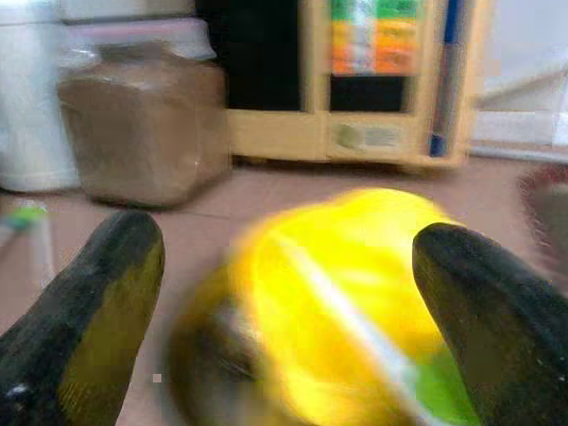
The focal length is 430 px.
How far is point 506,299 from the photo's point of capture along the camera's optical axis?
0.228 feet

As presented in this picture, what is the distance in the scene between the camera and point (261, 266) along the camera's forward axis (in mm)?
176

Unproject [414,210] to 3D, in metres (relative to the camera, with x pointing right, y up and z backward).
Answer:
(0.064, 0.001, -0.214)

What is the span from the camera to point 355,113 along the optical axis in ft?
1.21

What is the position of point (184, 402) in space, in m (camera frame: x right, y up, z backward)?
(-0.036, -0.068, -0.150)

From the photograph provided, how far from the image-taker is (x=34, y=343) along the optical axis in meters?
0.06

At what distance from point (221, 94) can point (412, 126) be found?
0.542ft

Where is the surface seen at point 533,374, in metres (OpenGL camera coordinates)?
(0.037, -0.024, -0.063)

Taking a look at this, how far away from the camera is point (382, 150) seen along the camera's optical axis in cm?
37.7

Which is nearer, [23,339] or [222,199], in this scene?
[23,339]

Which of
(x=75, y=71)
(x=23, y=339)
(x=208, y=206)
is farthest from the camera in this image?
(x=208, y=206)

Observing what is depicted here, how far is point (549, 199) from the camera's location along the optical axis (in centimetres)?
40.0

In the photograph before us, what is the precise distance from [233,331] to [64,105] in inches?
9.82

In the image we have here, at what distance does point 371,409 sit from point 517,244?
22.8cm

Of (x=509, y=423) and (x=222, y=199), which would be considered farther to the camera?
(x=222, y=199)

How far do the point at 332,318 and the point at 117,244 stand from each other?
8.5cm

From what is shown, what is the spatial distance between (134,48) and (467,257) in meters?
0.30

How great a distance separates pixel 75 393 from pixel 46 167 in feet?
1.24

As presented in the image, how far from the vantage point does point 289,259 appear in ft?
0.59

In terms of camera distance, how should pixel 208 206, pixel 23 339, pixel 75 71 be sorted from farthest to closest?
pixel 208 206 > pixel 75 71 > pixel 23 339

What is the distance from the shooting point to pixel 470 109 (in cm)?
35.6

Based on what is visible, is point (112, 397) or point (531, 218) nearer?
point (112, 397)

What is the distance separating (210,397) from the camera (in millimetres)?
161
